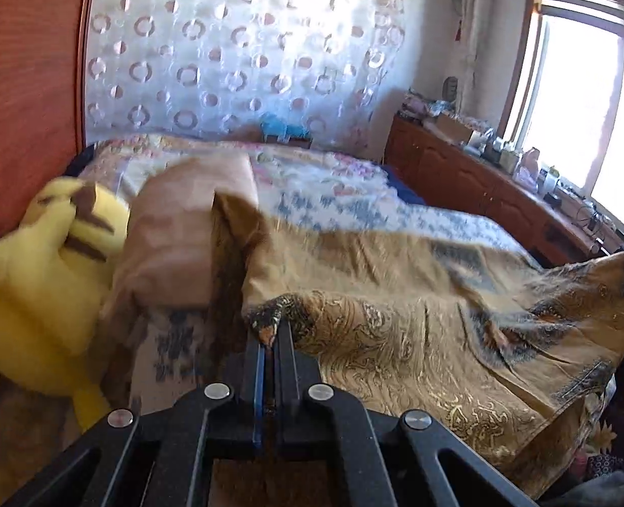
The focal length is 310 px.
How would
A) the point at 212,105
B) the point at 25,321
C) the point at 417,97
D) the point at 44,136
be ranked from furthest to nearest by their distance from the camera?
the point at 417,97 > the point at 212,105 > the point at 44,136 > the point at 25,321

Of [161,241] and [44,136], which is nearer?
[161,241]

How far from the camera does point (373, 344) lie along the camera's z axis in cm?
22.0

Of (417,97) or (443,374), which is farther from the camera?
(417,97)

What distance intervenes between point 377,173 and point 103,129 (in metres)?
1.732

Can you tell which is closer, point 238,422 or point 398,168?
point 238,422

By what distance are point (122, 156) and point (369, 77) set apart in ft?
5.745

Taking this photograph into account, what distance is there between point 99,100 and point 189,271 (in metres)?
2.012

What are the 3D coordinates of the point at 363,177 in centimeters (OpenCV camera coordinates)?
(24.7, -35.5, 145.1)

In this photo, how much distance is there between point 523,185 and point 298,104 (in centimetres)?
152.6

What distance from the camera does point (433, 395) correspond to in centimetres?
21.3

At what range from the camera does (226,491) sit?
0.441 ft

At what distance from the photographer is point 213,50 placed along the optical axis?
1.586 m

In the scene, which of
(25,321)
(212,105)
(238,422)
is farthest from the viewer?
(212,105)

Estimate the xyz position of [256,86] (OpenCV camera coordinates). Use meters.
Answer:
(-0.334, -1.095, 1.828)

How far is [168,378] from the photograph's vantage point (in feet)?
0.621

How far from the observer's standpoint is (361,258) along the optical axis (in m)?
0.342

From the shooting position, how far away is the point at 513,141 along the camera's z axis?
69.01 inches

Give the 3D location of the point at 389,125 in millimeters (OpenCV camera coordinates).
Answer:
(627, -988, 2272)

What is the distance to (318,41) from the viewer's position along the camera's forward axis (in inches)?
68.86

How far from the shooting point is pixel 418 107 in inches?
80.05

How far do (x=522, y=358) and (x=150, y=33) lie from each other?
7.082 ft

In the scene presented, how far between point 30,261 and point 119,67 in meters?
1.846
